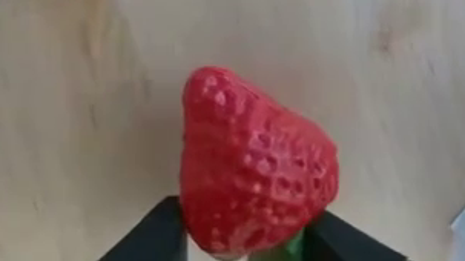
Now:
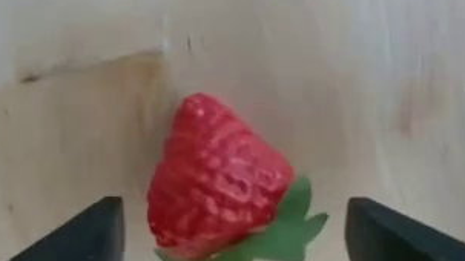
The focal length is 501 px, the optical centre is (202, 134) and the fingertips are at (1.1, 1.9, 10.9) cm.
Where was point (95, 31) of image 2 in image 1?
out of view
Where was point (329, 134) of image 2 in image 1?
[300, 59]
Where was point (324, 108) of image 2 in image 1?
[294, 27]
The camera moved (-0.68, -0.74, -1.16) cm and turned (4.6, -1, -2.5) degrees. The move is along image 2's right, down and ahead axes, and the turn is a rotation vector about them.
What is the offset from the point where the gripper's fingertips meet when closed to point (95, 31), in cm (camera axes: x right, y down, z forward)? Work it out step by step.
Same point in image 1: out of view, so can't triangulate
Depth ≈ 11.4 cm
Right of the camera = (x − centre x) × depth / focal length = (95 − 202) × 11.4 / 501 = -2.4 cm
Down from the camera = (y − centre y) × depth / focal length = (31 − 134) × 11.4 / 501 = -2.3 cm
From the fingertips = (right, down, depth) − fingertips = (-2.4, -2.3, 11.4) − (1.1, 1.9, 10.9) = (-3.5, -4.2, 0.5) cm
Between the fingers? no
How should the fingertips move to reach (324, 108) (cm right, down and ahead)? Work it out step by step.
Same point in image 1: (294, 27)
Lens distortion: small
Without the rotation = (294, 27) rotated by (-4.6, 1, 2.5) degrees = (305, 72)
Parallax in y = 72 − 108 = -36 px
Pixels from centre = 72 − 134 = -62 px
Depth = (focal length × move down − pixels from centre × move ahead) / parallax = (501 × (-0.74) − (-62) × (-1.16)) / (-36) = (-370.74 − 71.92) / (-36) = -442.66 / (-36) = 12.3 cm
Right of the camera = (x − centre x) × depth / focal length = (324 − 202) × 12.3 / 501 = 3.0 cm
Down from the camera = (y − centre y) × depth / focal length = (108 − 134) × 12.3 / 501 = -0.6 cm
From the fingertips = (right, down, depth) − fingertips = (3.0, -0.6, 12.3) − (1.1, 1.9, 10.9) = (1.9, -2.5, 1.4) cm
Between the fingers? no
